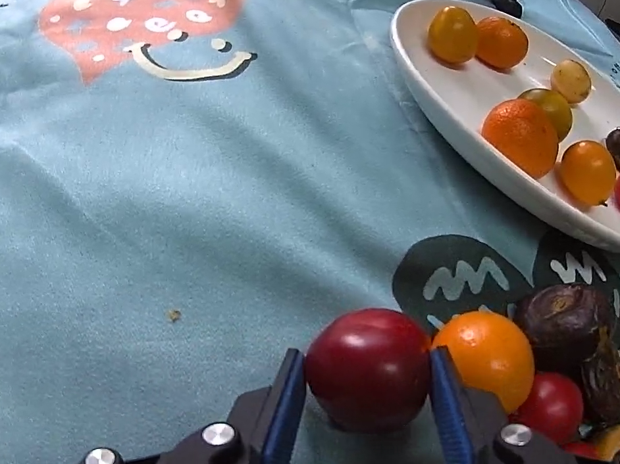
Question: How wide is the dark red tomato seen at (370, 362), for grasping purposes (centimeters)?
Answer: ~3.7 cm.

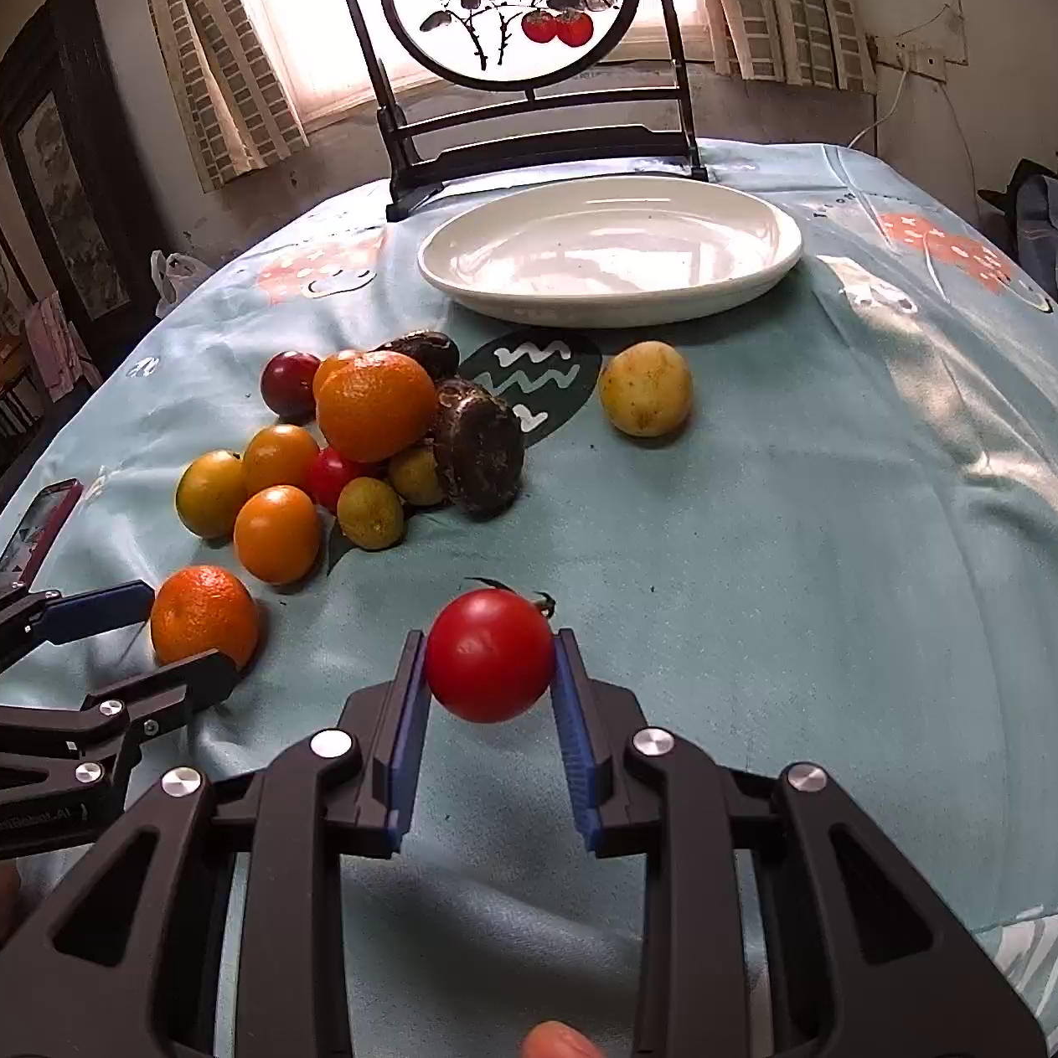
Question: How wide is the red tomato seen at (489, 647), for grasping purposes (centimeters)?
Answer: ~2.8 cm.

